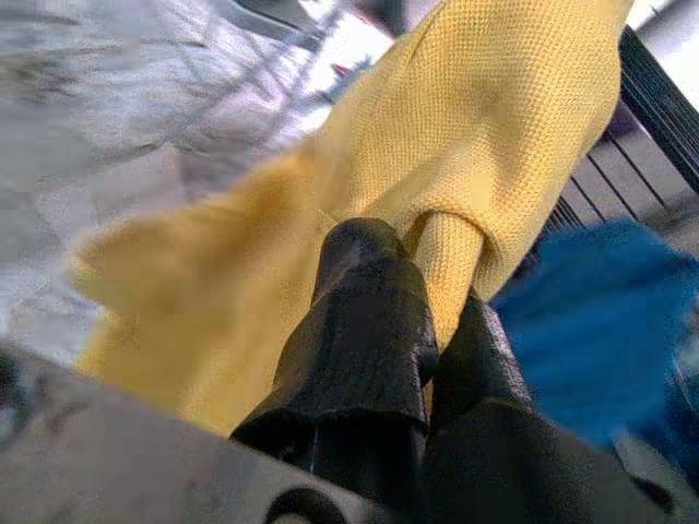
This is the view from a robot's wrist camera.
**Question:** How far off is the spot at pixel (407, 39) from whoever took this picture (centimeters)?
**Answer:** It's roughly 10.5 centimeters from the lens.

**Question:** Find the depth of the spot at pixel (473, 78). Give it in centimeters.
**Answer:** Looks like 9.2 centimeters.

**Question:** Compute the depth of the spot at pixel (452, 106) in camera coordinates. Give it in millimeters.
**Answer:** Approximately 96 millimeters.

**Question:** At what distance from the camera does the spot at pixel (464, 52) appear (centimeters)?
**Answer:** The spot at pixel (464, 52) sits about 9.3 centimeters away.

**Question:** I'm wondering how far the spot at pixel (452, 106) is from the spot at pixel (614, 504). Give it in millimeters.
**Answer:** The distance is about 78 millimeters.

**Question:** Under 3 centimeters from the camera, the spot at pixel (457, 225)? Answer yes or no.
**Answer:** no

